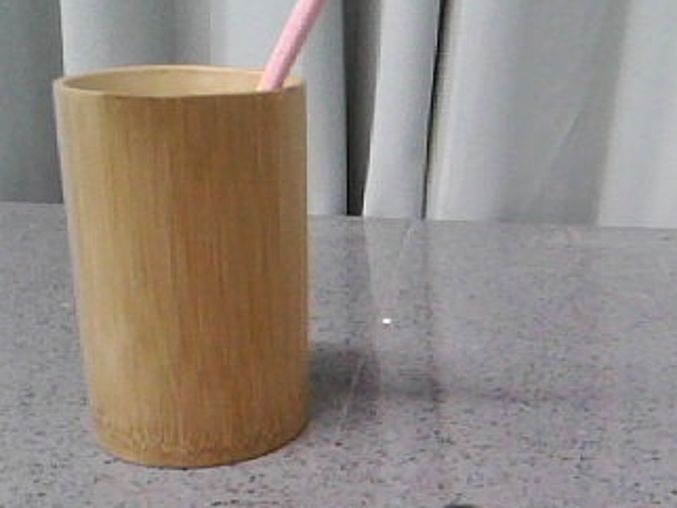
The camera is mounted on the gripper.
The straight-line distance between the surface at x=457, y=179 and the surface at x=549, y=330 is 21.7 centimetres.
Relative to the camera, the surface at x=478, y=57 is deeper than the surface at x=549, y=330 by 17.5 centimetres.
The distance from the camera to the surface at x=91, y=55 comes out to 69.8 centimetres.
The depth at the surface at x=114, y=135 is 32.7 centimetres.
